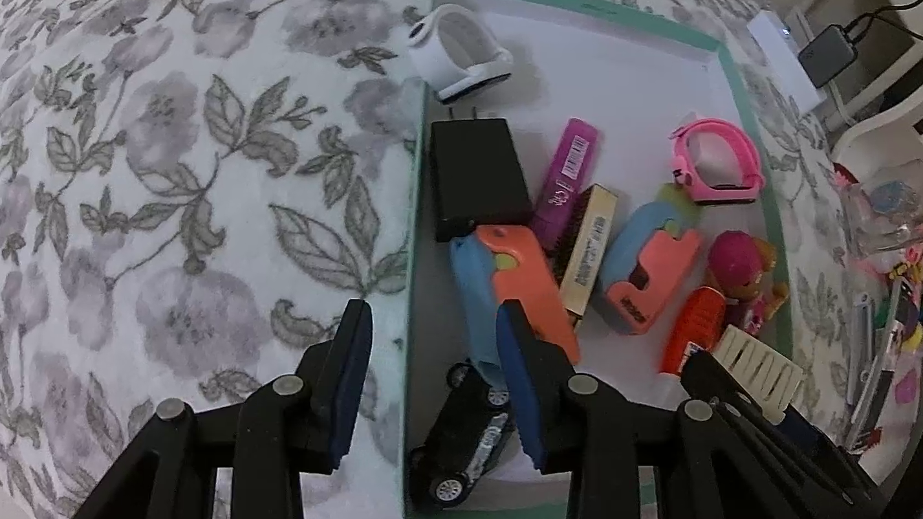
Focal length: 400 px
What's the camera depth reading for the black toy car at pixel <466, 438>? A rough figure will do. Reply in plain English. Its depth is about 136 mm.
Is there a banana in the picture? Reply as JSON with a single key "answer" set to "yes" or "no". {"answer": "no"}
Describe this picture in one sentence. Black gripper fingers reach in over a green-edged tray of small assorted items, which sits on a cloth printed with grey flowers and leaves.
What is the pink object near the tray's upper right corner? A pink wristwatch or band
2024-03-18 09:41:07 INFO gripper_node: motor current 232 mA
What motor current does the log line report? 232 mA
